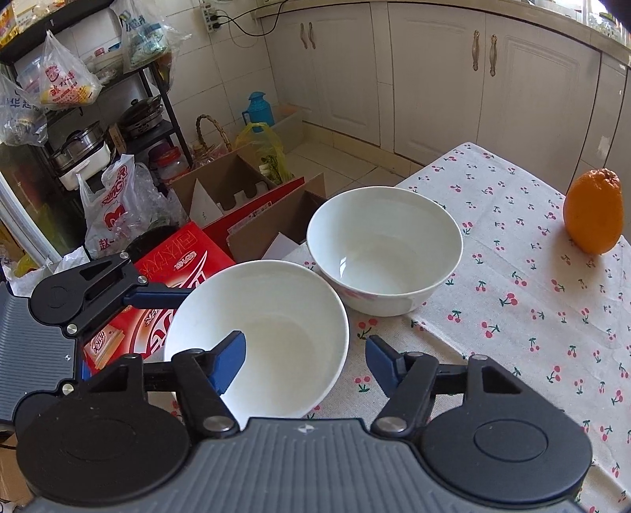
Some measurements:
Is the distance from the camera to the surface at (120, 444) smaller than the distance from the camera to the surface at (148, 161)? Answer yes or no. Yes
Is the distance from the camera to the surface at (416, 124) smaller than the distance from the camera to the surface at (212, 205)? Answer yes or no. No
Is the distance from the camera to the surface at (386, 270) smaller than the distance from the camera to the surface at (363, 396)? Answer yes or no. No
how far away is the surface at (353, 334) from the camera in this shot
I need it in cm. ~20.9 centimetres
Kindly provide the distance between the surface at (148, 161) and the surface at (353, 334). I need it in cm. ~140.8 centimetres
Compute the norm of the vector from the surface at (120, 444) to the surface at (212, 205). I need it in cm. ~76.2 centimetres
